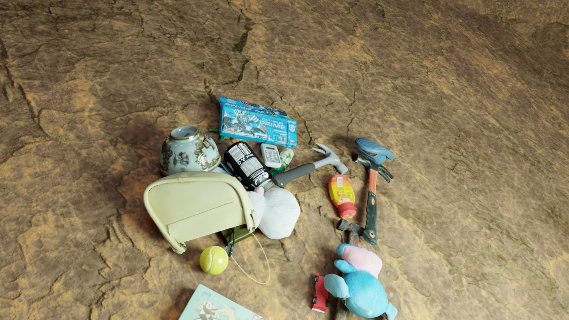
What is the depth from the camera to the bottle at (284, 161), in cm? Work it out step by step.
Edge pixels: (288, 148), (272, 175)
Physical size parallel to the image plane ~ 9.2 cm
Size in the image = sqrt((288 - 272)**2 + (175 - 148)**2) = 31 px
Focal length ~ 410 px
Depth = focal length * physical size / size in the image = 410 * 9.2 / 31 = 121.7 cm
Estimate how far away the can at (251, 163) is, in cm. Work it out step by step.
Edge pixels: (229, 146), (266, 190)
Physical size parallel to the image plane ~ 15.9 cm
Size in the image = sqrt((266 - 229)**2 + (190 - 146)**2) = 57 px
Depth = focal length * physical size / size in the image = 410 * 15.9 / 57 = 114.4 cm
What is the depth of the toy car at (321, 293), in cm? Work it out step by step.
Edge pixels: (323, 276), (319, 312)
Physical size parallel to the image plane ~ 8.9 cm
Size in the image = sqrt((323 - 319)**2 + (312 - 276)**2) = 36 px
Depth = focal length * physical size / size in the image = 410 * 8.9 / 36 = 101.4 cm
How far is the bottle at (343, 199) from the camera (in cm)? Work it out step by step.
Edge pixels: (335, 174), (350, 218)
Physical size parallel to the image plane ~ 13.8 cm
Size in the image = sqrt((350 - 335)**2 + (218 - 174)**2) = 46 px
Depth = focal length * physical size / size in the image = 410 * 13.8 / 46 = 123.0 cm
